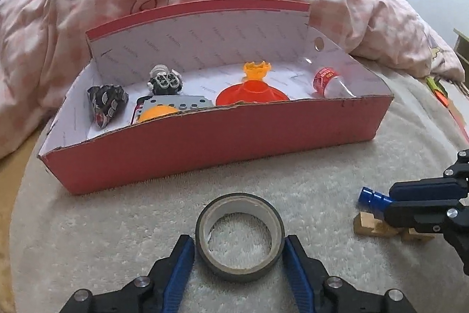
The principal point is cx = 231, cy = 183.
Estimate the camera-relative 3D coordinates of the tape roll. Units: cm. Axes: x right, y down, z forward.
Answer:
(0.0, 1.1, 12.7)
